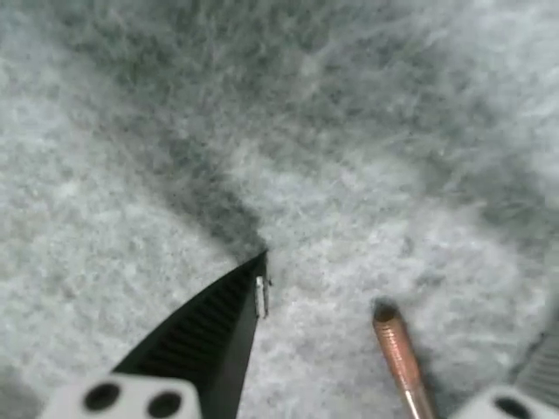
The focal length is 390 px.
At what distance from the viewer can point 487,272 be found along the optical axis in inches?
4.49

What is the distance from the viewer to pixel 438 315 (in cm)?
12.3

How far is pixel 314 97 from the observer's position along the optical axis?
0.317ft

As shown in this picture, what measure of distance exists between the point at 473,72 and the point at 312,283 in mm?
71

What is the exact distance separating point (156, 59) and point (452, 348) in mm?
122

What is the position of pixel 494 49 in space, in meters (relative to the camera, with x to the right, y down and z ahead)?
(0.048, -0.036, 0.089)

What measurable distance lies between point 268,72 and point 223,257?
0.06 m

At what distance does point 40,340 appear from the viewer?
0.482 ft

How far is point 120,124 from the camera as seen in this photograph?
0.342ft

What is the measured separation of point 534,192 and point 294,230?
0.209 feet

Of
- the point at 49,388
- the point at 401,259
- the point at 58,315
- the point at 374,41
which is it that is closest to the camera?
the point at 374,41

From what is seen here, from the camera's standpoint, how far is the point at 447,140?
0.10 meters

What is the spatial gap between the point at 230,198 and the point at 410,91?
54mm

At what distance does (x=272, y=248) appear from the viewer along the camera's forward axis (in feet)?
0.38

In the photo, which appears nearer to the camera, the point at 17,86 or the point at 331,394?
the point at 17,86

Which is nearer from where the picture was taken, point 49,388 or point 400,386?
point 400,386

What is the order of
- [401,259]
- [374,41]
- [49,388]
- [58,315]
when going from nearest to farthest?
[374,41] < [401,259] < [58,315] < [49,388]

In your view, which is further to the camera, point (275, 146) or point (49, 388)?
point (49, 388)

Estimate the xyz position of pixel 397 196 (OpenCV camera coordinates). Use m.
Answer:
(0.032, -0.003, 0.106)

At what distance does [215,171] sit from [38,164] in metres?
0.05

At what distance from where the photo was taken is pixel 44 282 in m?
0.13

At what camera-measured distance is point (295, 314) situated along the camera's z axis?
12.8 cm

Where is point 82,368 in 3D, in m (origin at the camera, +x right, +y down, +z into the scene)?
(-0.075, 0.061, 0.151)
